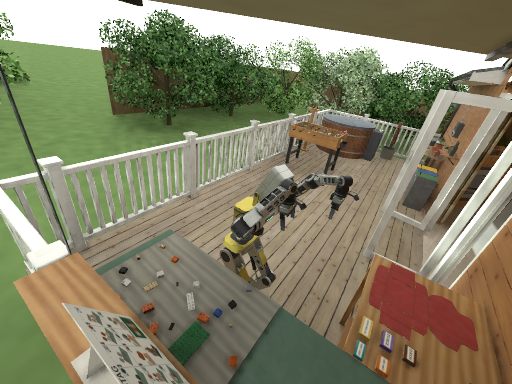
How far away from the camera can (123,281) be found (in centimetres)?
117.9

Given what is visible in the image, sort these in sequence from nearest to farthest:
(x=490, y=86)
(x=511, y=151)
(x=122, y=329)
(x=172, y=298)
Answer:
(x=122, y=329) → (x=172, y=298) → (x=511, y=151) → (x=490, y=86)

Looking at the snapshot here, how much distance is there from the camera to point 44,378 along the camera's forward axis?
6.061 feet

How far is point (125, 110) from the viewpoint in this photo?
8878mm

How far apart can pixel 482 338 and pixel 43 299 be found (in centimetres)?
208.8

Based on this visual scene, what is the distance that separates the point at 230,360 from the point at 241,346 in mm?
81

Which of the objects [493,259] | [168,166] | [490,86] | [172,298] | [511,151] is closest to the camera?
[172,298]

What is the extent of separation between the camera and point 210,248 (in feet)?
8.676

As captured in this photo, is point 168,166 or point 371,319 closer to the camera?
point 371,319

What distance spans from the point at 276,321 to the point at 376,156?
22.122 feet

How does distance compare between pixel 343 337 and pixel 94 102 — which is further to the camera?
pixel 94 102

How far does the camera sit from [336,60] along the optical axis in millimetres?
10705

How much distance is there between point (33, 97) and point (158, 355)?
1298.9 centimetres

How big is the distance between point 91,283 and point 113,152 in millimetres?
5739

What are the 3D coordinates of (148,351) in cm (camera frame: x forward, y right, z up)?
(72.1, -34.2, -50.8)

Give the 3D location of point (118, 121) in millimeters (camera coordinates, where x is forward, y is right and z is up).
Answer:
(7977, -4843, 2483)

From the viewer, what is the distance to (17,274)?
2588mm

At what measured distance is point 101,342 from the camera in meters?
0.586

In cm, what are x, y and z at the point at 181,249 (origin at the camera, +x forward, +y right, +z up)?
(144.6, -47.6, -36.7)

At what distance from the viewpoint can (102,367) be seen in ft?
2.384

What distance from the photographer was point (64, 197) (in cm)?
206.6

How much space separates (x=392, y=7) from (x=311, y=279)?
2.363 meters

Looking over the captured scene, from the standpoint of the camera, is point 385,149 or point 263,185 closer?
point 263,185
